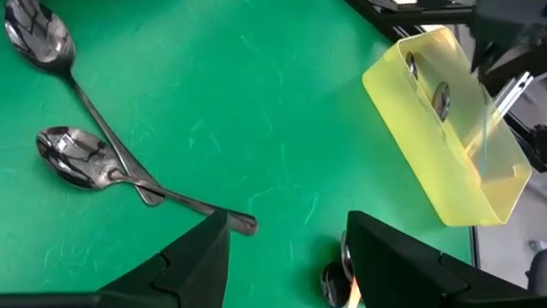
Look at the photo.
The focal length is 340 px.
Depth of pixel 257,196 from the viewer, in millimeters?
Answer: 298 mm
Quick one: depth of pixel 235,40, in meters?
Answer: 0.352 m
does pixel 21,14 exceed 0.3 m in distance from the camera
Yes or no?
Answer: no
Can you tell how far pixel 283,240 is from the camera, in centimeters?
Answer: 29.7 cm
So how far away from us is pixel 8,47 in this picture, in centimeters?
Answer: 22.4 cm
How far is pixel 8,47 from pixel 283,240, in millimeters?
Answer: 252 mm
